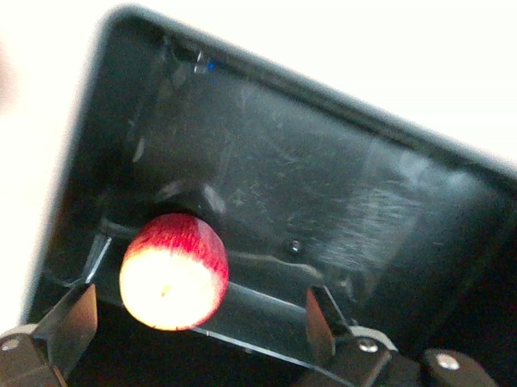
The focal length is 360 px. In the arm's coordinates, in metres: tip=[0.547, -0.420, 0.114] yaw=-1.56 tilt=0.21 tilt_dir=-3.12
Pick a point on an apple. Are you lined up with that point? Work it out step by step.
Apple: at (175, 269)
Where the gripper would land: (209, 203)
Offset right in the image ≈ -0.020 m
Offset up in the image ≈ -0.018 m
Image right, in the arm's axes = (cos(yaw), sin(yaw)) = (cos(-1.56), sin(-1.56)) = (0.011, -1.000)
Image up, in the arm's axes = (-sin(yaw), cos(yaw)) = (1.000, 0.011)
Move = offset right * image right + offset up * image up = -0.020 * (0.011, -1.000) + (-0.018) * (1.000, 0.011) = (-0.018, 0.020) m
New position = tip + move = (0.547, -0.420) + (-0.018, 0.020) = (0.529, -0.400) m
Length of the move = sqrt((-0.018)^2 + 0.020^2) = 0.027 m
Lined up (within 0.02 m)? 0.027 >= 0.02, so no
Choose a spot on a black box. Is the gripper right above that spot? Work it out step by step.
Black box: at (295, 174)
Where the gripper would land: (209, 203)
Offset right in the image ≈ 0.065 m
Offset up in the image ≈ 0.022 m
Image right, in the arm's axes = (cos(yaw), sin(yaw)) = (cos(-1.56), sin(-1.56)) = (0.011, -1.000)
Image up, in the arm's axes = (-sin(yaw), cos(yaw)) = (1.000, 0.011)
Move = offset right * image right + offset up * image up = 0.065 * (0.011, -1.000) + 0.022 * (1.000, 0.011) = (0.023, -0.065) m
New position = tip + move = (0.547, -0.420) + (0.023, -0.065) = (0.570, -0.485) m
Length of the move = sqrt(0.023^2 + (-0.065)^2) = 0.069 m
Lined up (within 0.02 m)? 0.069 >= 0.02, so no
